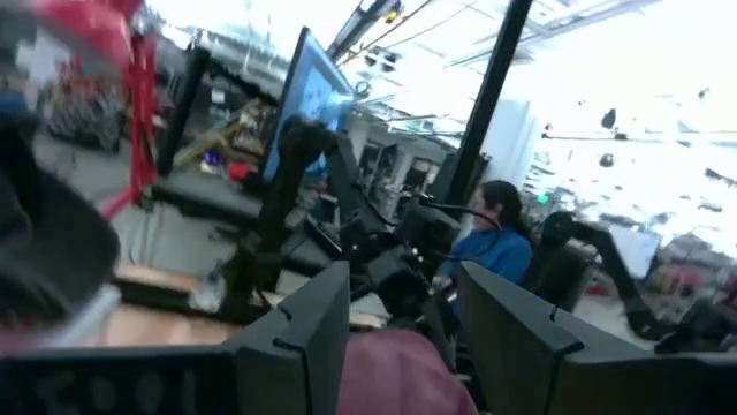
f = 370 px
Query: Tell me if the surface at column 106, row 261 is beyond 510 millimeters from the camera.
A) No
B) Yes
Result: A
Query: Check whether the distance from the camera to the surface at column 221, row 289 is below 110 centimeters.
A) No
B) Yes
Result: B
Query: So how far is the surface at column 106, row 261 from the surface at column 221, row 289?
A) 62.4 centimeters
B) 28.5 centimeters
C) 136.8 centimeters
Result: B
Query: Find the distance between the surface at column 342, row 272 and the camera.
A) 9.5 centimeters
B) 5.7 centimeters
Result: A
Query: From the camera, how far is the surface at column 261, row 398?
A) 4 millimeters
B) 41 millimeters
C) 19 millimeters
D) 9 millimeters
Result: B
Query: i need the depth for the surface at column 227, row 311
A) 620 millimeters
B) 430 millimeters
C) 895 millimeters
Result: A
